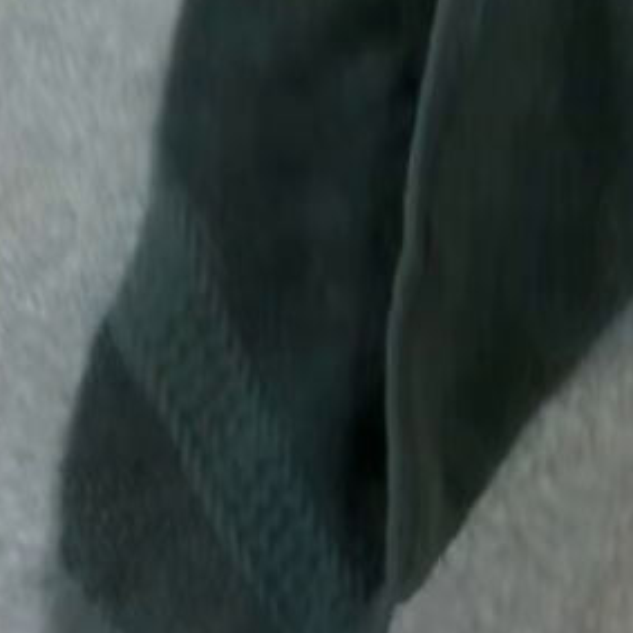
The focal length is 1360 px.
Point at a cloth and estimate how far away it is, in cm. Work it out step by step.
Location: (450, 121)
Opposite edges: (159, 130), (555, 384)
Apparent size = √((555 − 159)² + (384 − 130)²) = 470 px
Real size ≈ 11.0 cm
Depth = focal length × real size / apparent size = 1360 × 11.0 / 470 = 31.8 cm
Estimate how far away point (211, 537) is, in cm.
29.5
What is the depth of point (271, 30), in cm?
32.8
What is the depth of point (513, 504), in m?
0.31
